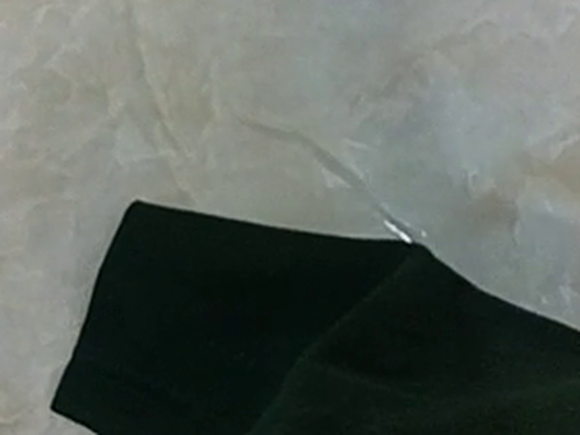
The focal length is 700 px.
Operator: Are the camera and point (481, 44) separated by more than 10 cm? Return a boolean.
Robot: True
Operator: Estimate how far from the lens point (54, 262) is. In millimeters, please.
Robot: 228 mm
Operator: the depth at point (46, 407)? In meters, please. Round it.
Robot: 0.22 m
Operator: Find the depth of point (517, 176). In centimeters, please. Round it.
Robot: 21 cm
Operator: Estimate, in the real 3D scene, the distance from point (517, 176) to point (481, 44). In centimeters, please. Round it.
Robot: 5 cm
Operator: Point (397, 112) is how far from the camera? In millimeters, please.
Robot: 220 mm
